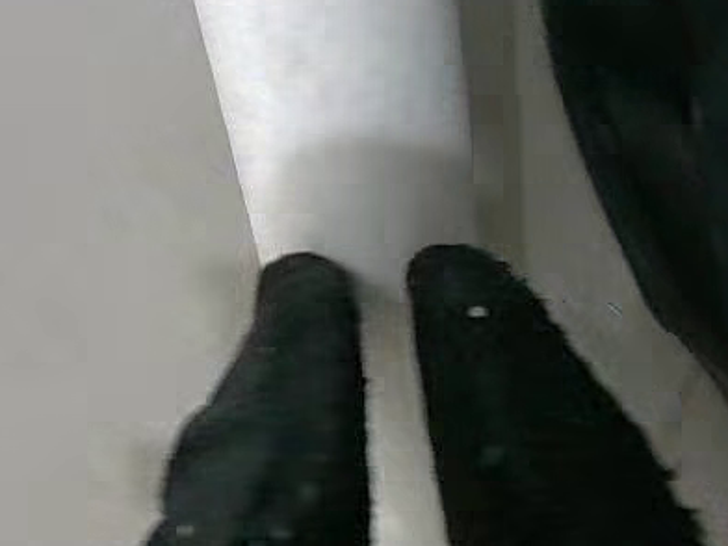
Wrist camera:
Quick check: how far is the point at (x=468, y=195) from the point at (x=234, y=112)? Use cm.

Roughly 3.2 centimetres.

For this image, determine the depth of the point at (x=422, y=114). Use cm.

Roughly 9.2 centimetres.

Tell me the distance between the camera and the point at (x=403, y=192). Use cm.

Its depth is about 9.4 centimetres.

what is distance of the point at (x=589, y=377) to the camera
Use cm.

That's 6.9 centimetres.

